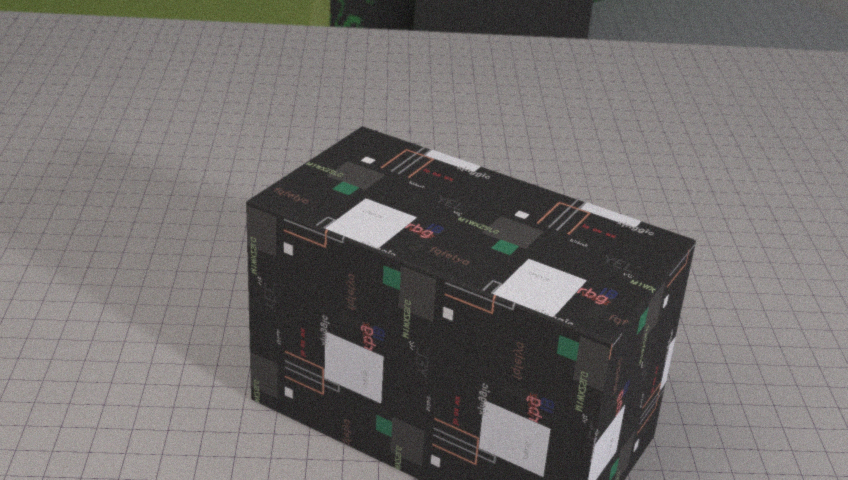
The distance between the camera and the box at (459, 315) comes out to 34.9 cm.
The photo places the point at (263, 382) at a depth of 41.1 cm.
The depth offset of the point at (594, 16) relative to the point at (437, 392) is 285.3 cm.
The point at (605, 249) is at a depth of 36.3 cm.
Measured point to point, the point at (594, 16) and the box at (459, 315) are 297.3 cm apart.
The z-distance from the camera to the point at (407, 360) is 36.9 cm.
